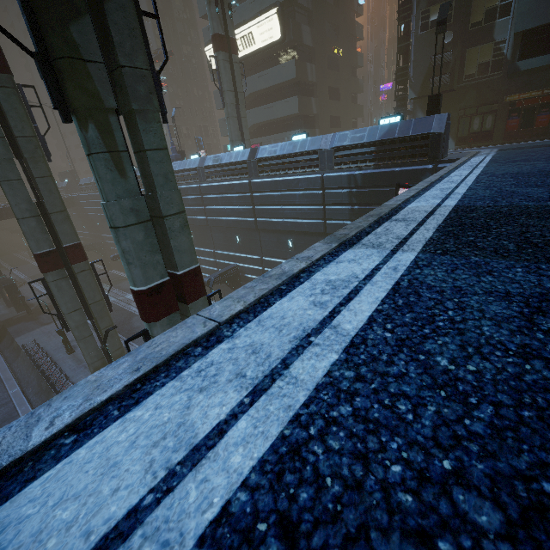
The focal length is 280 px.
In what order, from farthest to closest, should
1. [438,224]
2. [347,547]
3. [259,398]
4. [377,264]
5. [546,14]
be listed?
[546,14]
[438,224]
[377,264]
[259,398]
[347,547]

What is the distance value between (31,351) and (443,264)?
3230cm

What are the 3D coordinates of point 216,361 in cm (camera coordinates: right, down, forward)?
(-34, 50, 158)

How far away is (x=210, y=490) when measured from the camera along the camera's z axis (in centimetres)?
94

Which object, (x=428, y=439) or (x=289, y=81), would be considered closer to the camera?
(x=428, y=439)

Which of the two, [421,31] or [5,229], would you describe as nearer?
[421,31]

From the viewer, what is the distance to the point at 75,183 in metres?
46.6

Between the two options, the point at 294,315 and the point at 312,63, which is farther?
the point at 312,63

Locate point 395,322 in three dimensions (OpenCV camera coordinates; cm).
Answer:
(74, 29, 168)

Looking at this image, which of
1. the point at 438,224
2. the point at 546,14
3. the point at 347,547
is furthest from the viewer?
the point at 546,14

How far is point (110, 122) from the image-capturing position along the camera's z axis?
259 inches

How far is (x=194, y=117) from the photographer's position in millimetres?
48812

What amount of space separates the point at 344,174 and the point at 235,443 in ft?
54.1

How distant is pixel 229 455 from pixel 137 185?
774 cm

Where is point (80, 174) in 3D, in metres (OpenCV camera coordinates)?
(-52.29, -26.90, 73.88)

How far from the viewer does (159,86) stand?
7.58 m

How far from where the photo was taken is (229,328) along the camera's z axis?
1895mm

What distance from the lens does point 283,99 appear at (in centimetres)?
2981

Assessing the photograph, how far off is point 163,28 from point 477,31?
46.4 meters

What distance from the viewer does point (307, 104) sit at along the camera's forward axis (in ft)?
94.5

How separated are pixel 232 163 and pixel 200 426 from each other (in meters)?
22.2

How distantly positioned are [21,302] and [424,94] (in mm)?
44981

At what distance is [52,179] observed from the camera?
14.2m
